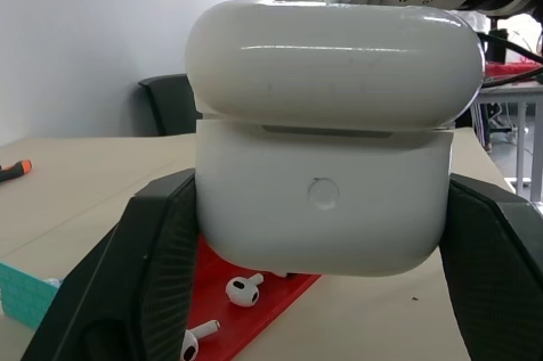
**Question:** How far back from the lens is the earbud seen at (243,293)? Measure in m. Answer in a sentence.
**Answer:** The earbud seen at (243,293) has a depth from the camera of 0.269 meters.

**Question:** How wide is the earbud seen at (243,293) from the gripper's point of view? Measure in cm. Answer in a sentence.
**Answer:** The span of the earbud seen at (243,293) from edge to edge is 1.9 centimeters.

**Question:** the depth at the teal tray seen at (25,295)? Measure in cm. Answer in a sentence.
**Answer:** Relative to the camera, the teal tray seen at (25,295) sits at a depth of 28.6 centimeters.

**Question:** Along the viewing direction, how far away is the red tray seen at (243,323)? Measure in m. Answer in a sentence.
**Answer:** The red tray seen at (243,323) sits 0.261 meters from the camera.

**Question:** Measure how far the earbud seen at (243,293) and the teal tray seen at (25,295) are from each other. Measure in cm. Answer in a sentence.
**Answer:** distance from the earbud seen at (243,293) to the teal tray seen at (25,295) is roughly 14.2 centimeters

